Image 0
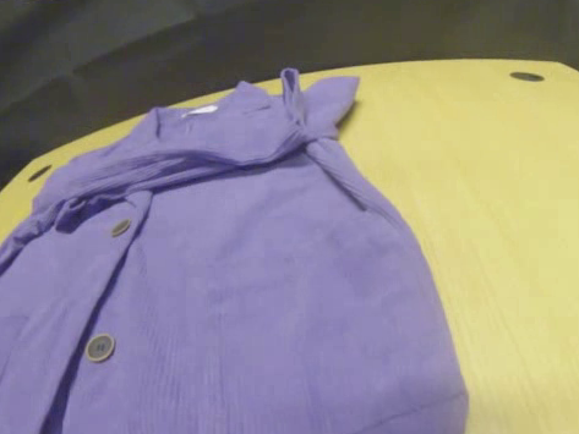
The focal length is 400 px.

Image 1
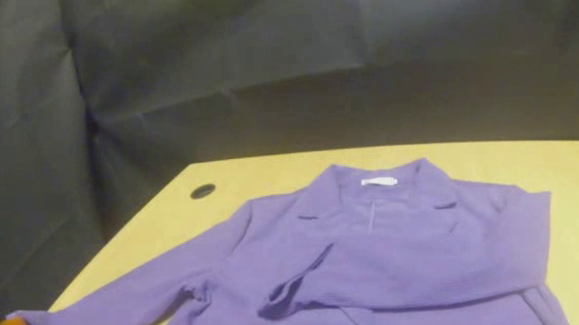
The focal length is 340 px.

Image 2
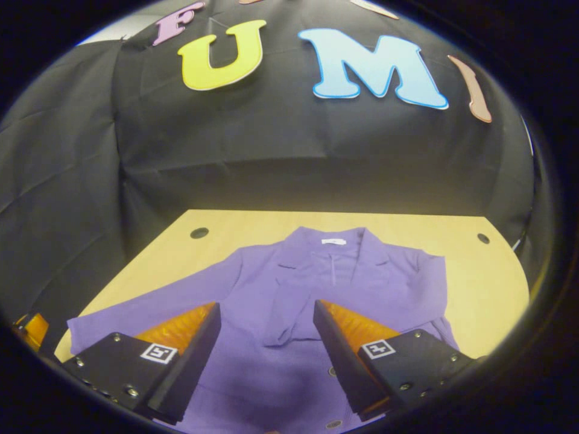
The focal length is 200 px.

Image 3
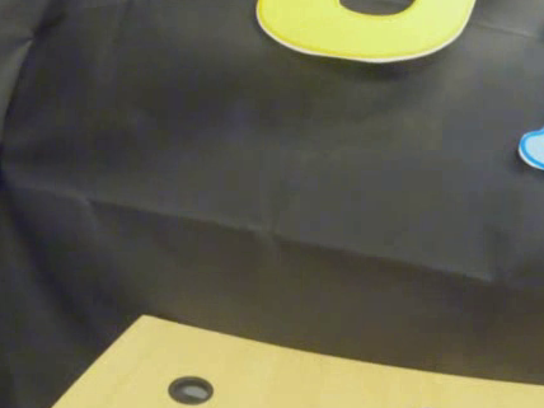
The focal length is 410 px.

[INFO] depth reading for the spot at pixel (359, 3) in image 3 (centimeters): 53.1
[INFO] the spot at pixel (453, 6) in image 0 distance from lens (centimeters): 55.2
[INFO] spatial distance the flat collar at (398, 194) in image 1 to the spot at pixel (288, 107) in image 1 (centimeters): 30.2
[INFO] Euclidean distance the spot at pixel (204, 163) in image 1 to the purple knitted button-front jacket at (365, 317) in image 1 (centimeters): 62.3
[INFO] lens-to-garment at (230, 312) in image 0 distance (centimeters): 20.4
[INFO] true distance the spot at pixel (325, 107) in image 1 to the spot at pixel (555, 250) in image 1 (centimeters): 46.9
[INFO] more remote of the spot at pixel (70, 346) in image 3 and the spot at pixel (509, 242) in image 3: spot at pixel (70, 346) in image 3
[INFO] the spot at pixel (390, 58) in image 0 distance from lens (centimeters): 63.4
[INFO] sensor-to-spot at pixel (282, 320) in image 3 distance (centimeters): 61.1
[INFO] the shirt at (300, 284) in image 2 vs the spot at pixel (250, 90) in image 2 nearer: shirt at (300, 284) in image 2
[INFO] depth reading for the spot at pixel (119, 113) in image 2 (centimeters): 41.8
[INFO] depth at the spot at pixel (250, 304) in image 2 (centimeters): 27.3
